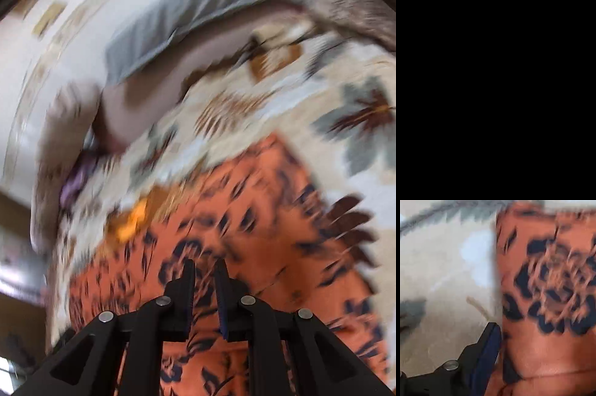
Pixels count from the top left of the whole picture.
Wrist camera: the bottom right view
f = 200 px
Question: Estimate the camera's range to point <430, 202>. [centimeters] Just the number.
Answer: 23.9

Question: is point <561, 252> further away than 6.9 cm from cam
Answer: Yes.

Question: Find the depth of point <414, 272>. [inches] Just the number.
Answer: 6.9

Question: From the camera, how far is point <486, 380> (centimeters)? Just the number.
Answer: 9.0

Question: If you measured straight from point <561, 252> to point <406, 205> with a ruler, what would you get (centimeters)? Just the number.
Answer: 23.2

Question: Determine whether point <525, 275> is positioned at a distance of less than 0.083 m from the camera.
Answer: No.

